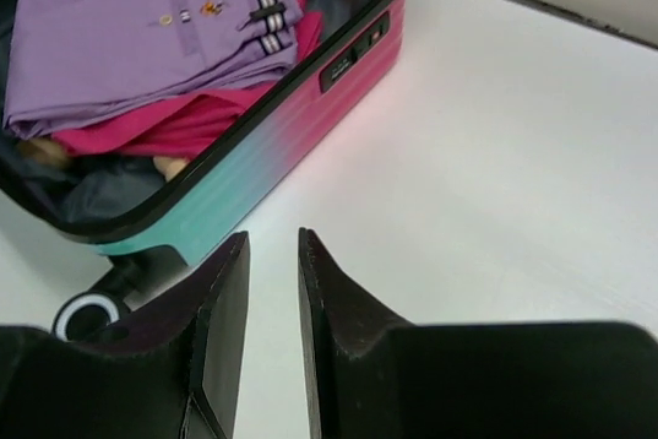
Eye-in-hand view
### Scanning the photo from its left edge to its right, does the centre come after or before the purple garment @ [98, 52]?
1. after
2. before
1.

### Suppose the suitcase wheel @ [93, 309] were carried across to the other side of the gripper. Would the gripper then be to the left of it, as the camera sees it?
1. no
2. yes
2.

